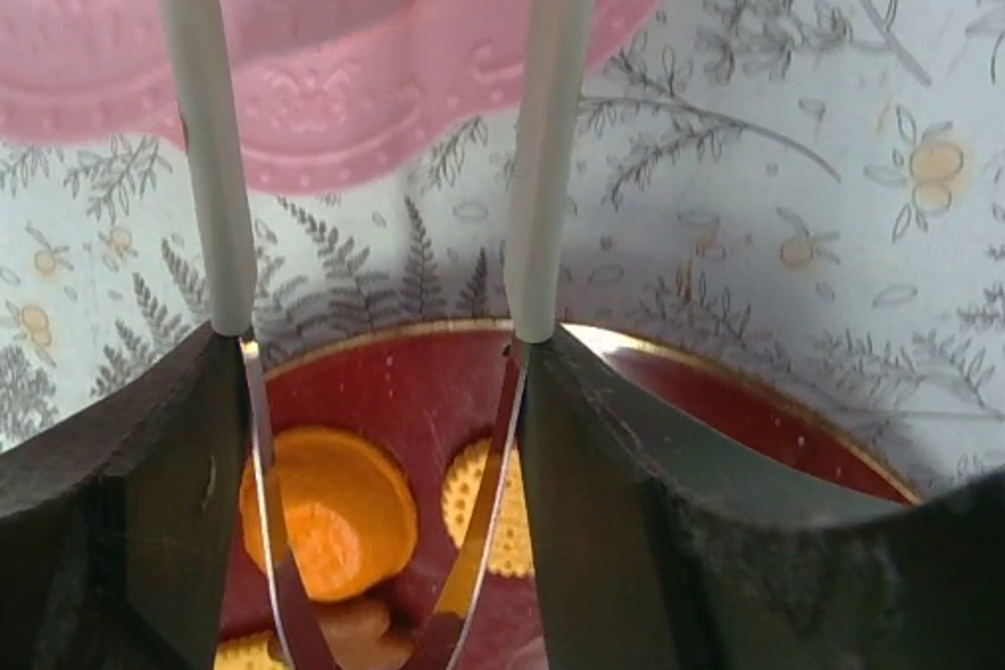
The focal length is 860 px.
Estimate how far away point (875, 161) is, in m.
0.234
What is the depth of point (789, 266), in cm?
24.7
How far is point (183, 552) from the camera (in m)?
0.095
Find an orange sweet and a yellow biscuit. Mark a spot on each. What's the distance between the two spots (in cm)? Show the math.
Orange sweet: pixel (351, 514), depth ~ 27.7 cm
Yellow biscuit: pixel (510, 554), depth ~ 27.6 cm
Difference in the image plane ~ 5.3 cm
Depth difference = 27.7 - 27.6 = 0.1 cm
Distance = sqrt(difference in the image plane**2 + depth difference**2) = sqrt(5.3**2 + 0.1**2) = 5.3 cm
